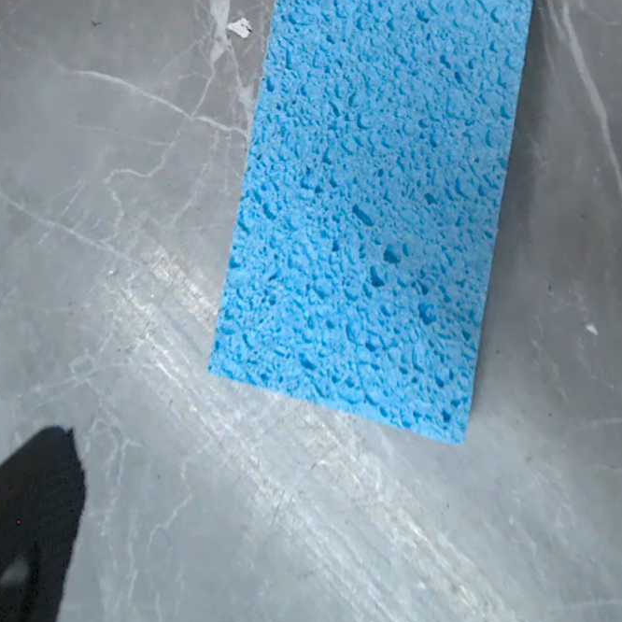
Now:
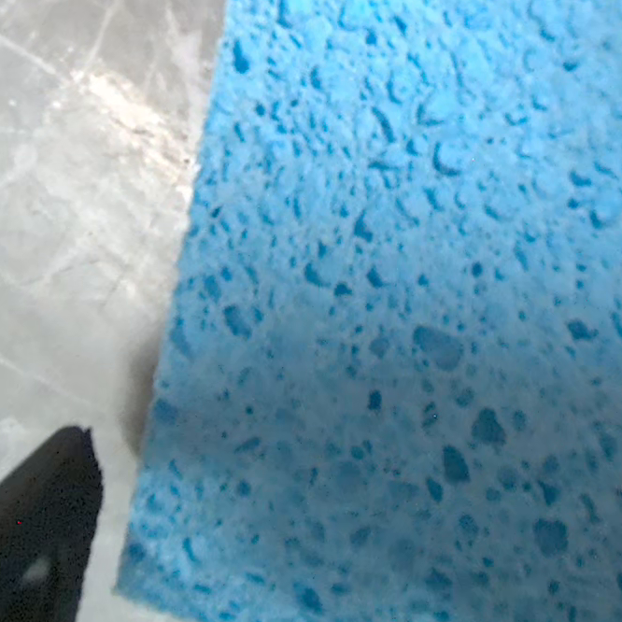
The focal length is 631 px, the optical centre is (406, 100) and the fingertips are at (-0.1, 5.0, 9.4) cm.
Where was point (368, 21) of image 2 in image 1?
[325, 63]
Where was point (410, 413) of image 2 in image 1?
[353, 251]
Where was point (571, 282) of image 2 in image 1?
[424, 174]
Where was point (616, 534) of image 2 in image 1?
[459, 307]
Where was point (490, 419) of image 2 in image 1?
[391, 250]
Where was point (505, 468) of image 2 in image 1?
[401, 276]
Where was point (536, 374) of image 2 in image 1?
[412, 223]
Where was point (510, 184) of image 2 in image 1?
[392, 130]
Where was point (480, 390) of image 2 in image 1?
[386, 235]
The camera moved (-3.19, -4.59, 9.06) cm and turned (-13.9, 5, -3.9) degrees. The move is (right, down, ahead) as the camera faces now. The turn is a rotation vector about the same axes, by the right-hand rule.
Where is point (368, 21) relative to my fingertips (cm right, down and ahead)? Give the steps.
Match in image 1: (325, 63)
Lens distortion: small
Without the rotation = (325, 63) rotated by (13.9, -5, 3.9) degrees = (271, -106)
Parallax in y = -106 - 21 = -127 px
Pixels from centre = -106 - 100 = -206 px
Depth = (focal length * move down - pixels from centre * move ahead) / parallax = (631 * (-4.59) - (-206) * 9.06) / (-127) = (-2896.29 - (-1866.36)) / (-127) = -1029.93 / (-127) = 8.1 cm
Right of the camera = (x - centre x) * depth / focal length = (368 - 406) * 8.1 / 631 = -0.5 cm
Down from the camera = (y - centre y) * depth / focal length = (21 - 100) * 8.1 / 631 = -1.0 cm
From the fingertips = (right, down, depth) - fingertips = (-0.5, -1.0, 8.1) - (-0.1, 5.0, 9.4) = (-0.4, -6.0, -1.3) cm
Between the fingers? no
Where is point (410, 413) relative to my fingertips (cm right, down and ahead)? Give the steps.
Match in image 1: (353, 251)
Lens distortion: small
Without the rotation = (353, 251) rotated by (13.9, -5, 3.9) degrees = (294, 90)
Parallax in y = 90 - 413 = -323 px
Pixels from centre = 90 - 100 = -10 px
Depth = (focal length * move down - pixels from centre * move ahead) / parallax = (631 * (-4.59) - (-10) * 9.06) / (-323) = (-2896.29 - (-90.6)) / (-323) = -2805.69 / (-323) = 8.7 cm
Right of the camera ~ 0.1 cm
Down from the camera ~ 4.0 cm
From the fingertips = (right, down, depth) - fingertips = (0.1, 4.0, 8.7) - (-0.1, 5.0, 9.4) = (0.2, -1.0, -0.7) cm
Between the fingers? maybe
